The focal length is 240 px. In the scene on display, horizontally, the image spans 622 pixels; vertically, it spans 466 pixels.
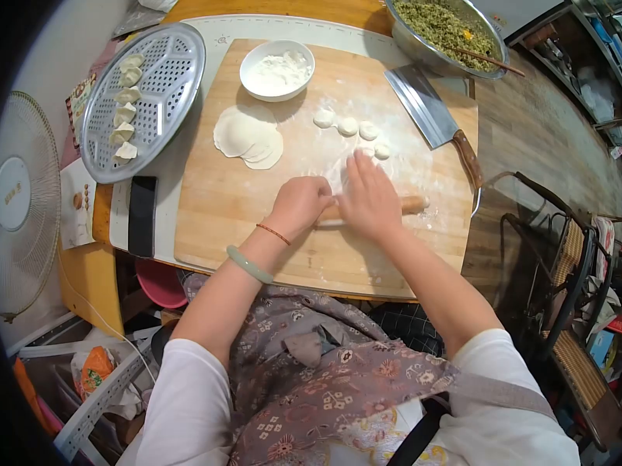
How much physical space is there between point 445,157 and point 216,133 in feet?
1.487

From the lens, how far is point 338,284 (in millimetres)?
428

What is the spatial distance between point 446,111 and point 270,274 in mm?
467

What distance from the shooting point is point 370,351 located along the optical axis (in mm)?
258

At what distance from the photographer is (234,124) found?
0.385 m

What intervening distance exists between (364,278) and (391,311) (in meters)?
0.108

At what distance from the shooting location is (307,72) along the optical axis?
353 millimetres

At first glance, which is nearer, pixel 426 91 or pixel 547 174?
pixel 426 91

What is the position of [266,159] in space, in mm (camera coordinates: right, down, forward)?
(-80, -126, 401)

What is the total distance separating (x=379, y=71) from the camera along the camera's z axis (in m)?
0.395

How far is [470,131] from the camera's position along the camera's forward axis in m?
0.411

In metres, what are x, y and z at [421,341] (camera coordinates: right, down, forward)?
(0.218, 0.226, 0.416)

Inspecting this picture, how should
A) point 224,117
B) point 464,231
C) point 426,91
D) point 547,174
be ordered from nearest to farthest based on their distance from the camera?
point 224,117 → point 464,231 → point 426,91 → point 547,174

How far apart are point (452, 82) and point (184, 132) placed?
2.024ft

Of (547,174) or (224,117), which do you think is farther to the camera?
(547,174)

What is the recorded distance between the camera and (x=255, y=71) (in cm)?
36.0

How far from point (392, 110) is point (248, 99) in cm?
28.0

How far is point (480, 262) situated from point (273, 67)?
1.225m

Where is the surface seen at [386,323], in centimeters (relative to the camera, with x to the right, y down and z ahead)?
(14.9, 18.5, 44.5)

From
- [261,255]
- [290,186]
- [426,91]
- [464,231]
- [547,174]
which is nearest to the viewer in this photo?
[261,255]

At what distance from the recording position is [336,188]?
0.409 m

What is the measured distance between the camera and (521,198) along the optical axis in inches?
40.37

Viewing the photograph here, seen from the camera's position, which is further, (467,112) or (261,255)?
(467,112)
